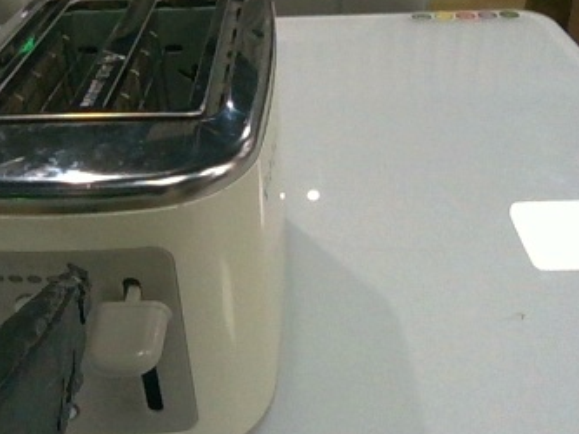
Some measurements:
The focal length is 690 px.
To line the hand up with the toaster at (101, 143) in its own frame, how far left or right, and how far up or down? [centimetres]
The gripper should go 8.0 centimetres left and 7.1 centimetres down.
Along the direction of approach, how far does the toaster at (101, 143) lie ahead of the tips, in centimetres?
15.1 centimetres or so.
